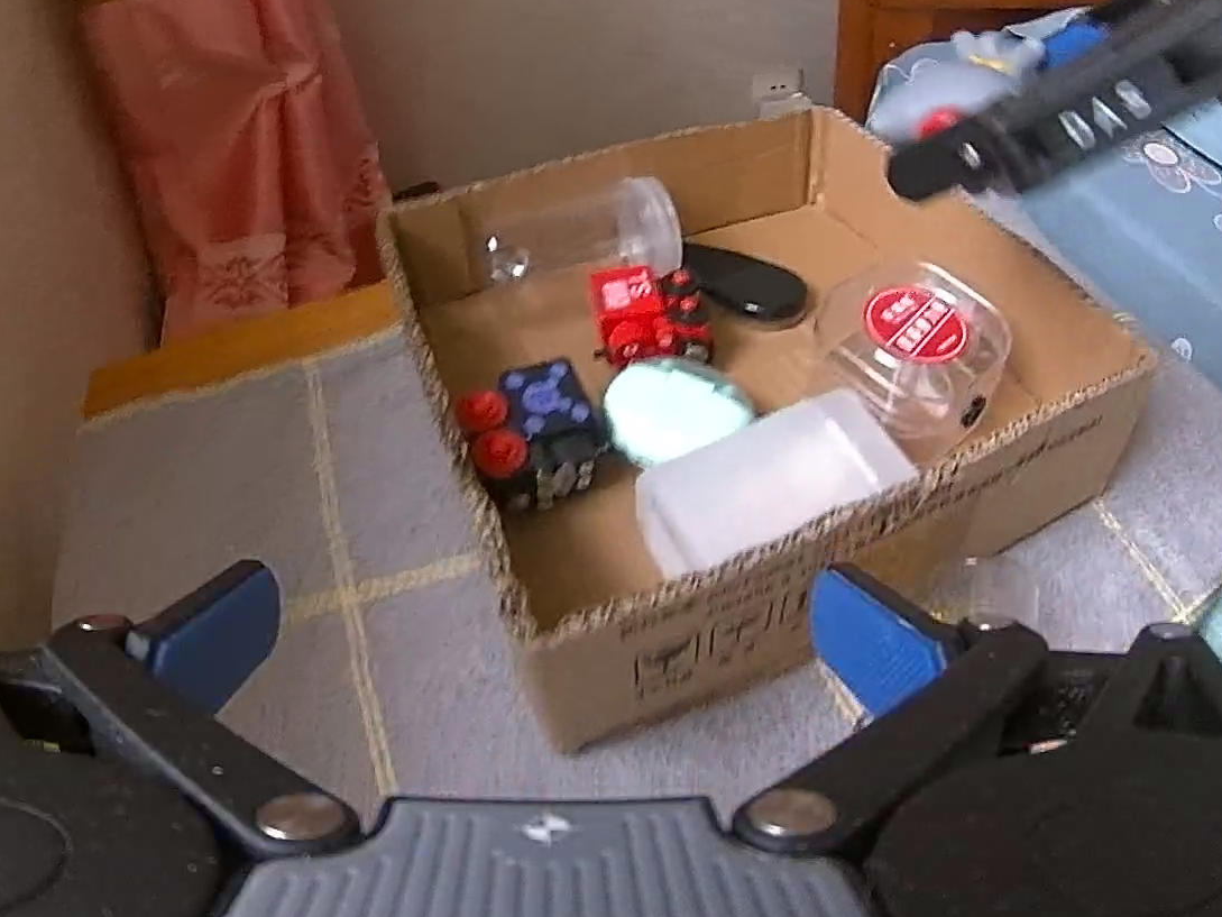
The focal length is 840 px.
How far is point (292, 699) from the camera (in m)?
0.274
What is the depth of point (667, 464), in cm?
27.4
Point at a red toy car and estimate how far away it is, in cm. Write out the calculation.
Location: (645, 314)
Edges: (595, 318), (706, 312)
Size in the image = sqrt((706 - 595)**2 + (318 - 312)**2) = 111 px
Actual size ~ 4.7 cm
Distance = focal length * actual size / size in the image = 840 * 4.7 / 111 = 35.6 cm
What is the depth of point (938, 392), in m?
0.285
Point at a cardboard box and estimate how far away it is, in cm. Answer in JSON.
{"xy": [614, 644], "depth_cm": 21.4}
